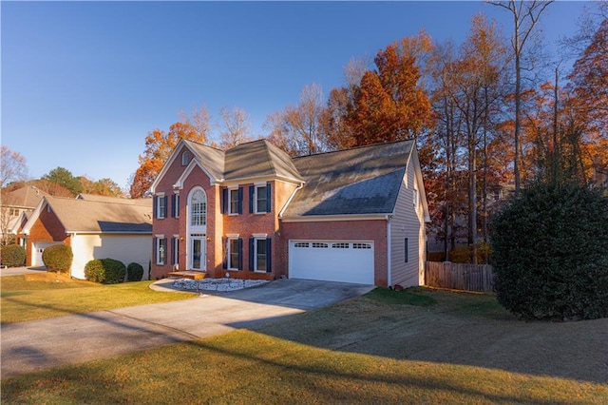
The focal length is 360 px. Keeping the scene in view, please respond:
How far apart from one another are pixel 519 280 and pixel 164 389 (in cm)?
954

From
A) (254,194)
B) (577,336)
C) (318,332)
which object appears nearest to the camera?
(577,336)

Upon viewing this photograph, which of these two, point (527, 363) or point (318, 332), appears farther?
point (318, 332)

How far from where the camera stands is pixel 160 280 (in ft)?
68.0

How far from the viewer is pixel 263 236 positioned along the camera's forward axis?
19219mm

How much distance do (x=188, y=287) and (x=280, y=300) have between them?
5945 mm

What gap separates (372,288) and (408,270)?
4227mm

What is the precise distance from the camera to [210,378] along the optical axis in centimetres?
598

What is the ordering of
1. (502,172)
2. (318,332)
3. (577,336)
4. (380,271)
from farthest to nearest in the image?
1. (502,172)
2. (380,271)
3. (318,332)
4. (577,336)

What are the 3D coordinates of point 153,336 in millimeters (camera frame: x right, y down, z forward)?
(-3723, 3300, 8883)

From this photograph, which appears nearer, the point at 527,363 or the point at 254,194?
the point at 527,363

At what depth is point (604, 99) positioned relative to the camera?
67.2 feet

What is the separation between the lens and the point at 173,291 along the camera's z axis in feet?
54.6

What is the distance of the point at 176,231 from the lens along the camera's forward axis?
23000mm

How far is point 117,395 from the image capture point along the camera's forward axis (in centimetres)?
537

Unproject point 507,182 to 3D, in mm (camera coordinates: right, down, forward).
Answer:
(17325, -1737, 30547)

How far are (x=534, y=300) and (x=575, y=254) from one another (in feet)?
5.37

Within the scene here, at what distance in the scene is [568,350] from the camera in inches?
255

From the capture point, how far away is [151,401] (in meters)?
5.20

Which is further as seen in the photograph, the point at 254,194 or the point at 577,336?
the point at 254,194

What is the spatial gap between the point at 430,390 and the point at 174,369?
172 inches

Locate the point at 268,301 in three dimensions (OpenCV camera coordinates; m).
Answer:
(-1.35, 3.76, 13.62)

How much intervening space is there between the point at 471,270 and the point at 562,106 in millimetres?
14122
